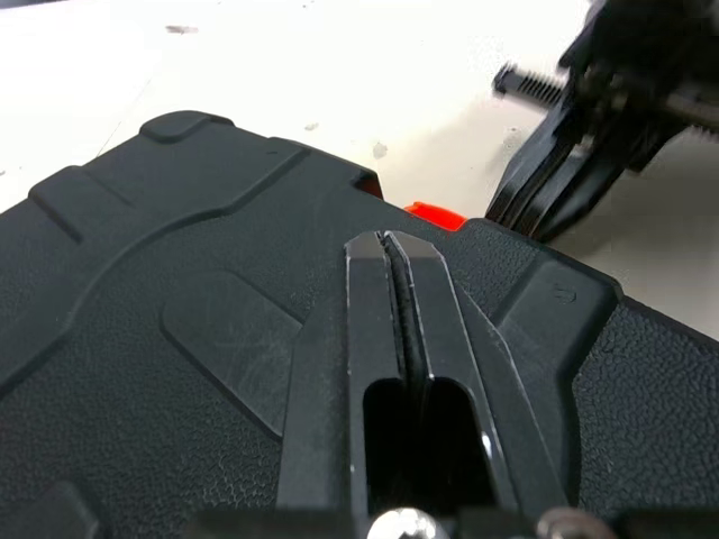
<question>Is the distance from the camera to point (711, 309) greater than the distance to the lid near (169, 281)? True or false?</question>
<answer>true</answer>
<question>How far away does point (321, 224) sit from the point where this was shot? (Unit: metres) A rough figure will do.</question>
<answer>0.14 metres</answer>
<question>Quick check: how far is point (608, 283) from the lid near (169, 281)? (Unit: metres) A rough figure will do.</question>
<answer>0.12 metres</answer>
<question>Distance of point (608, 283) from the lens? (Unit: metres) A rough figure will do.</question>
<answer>0.11 metres</answer>
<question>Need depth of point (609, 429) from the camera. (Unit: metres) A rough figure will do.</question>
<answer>0.10 metres</answer>
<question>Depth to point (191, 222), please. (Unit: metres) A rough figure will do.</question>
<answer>0.15 metres</answer>
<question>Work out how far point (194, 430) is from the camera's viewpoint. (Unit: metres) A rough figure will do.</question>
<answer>0.09 metres</answer>
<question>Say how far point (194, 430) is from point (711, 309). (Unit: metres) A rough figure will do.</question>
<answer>0.18 metres</answer>
